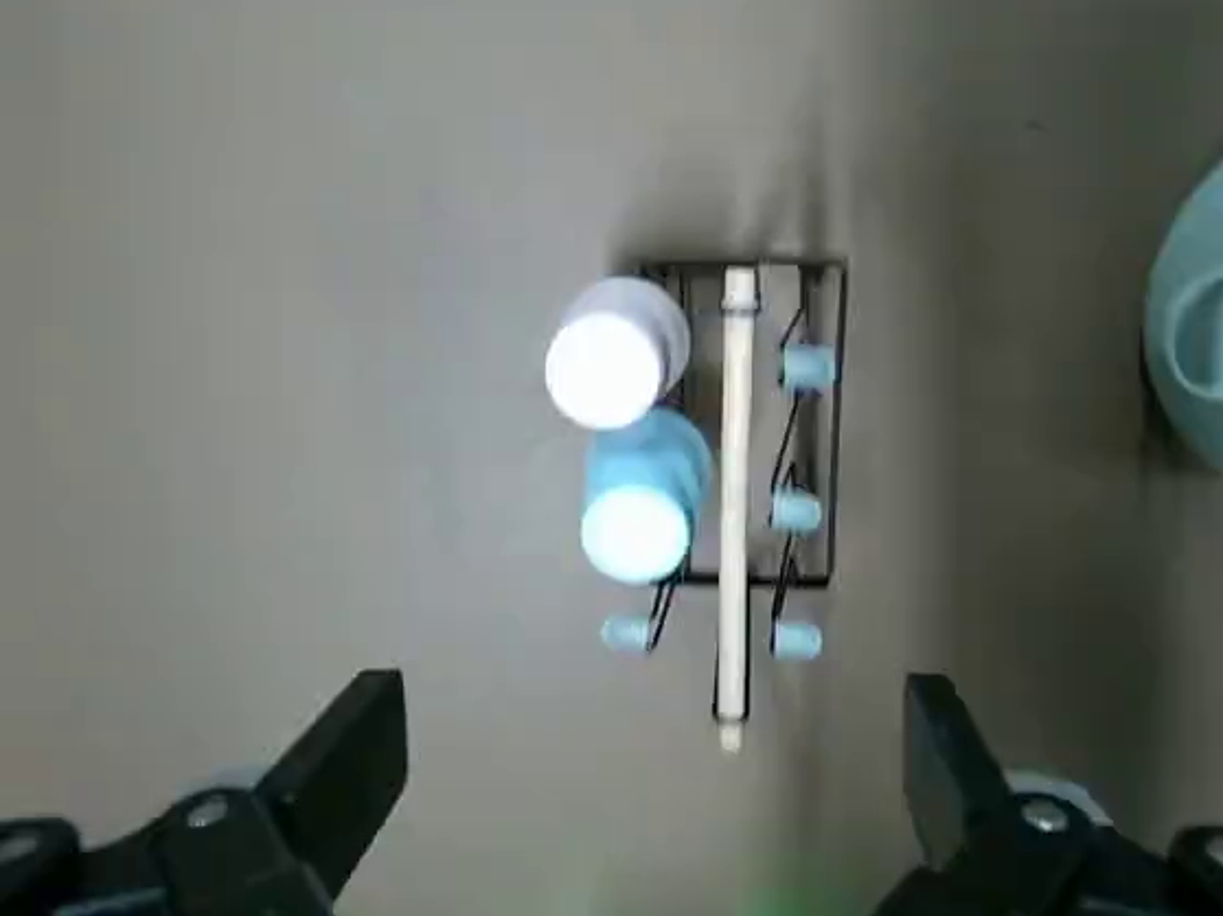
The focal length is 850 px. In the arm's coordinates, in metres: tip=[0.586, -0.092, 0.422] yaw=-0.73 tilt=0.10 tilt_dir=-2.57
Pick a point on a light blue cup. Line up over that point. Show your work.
Light blue cup: at (645, 467)
Going straight down, the gripper lands at: (720, 343)
Error right in the picture ~ -0.035 m
Error up in the picture ~ -0.045 m
Picture right, in the arm's axes = (cos(yaw), sin(yaw)) = (cos(-0.73), sin(-0.73)) = (0.745, -0.667)
Picture up, in the arm's axes = (-sin(yaw), cos(yaw)) = (0.667, 0.745)
Move = error right * picture right + error up * picture up = -0.035 * (0.745, -0.667) + (-0.045) * (0.667, 0.745) = (-0.056, -0.010) m
New position = tip + move = (0.586, -0.092) + (-0.056, -0.010) = (0.530, -0.102) m
Distance to move = sqrt((-0.056)**2 + (-0.010)**2) = 0.057 m
Lined up before the move (within 0.02 m)? 0.057 >= 0.02, so no
